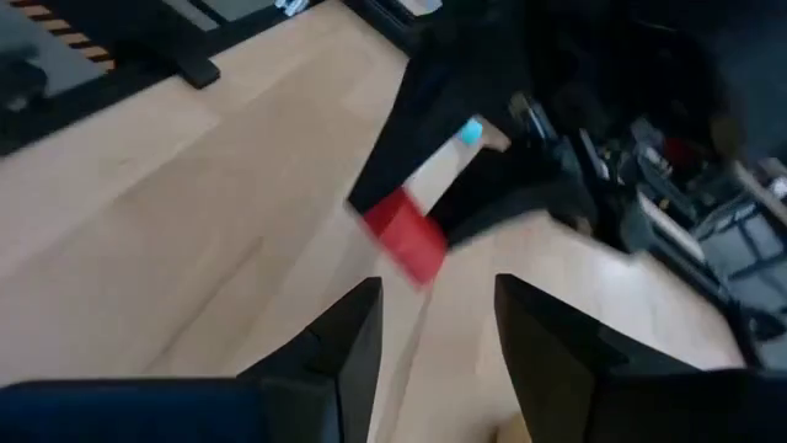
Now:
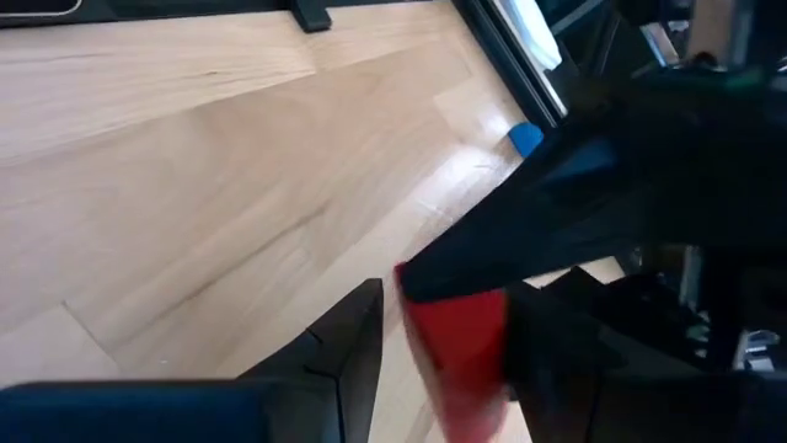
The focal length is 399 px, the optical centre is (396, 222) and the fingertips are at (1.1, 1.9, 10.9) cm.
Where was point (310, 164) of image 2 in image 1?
[241, 203]
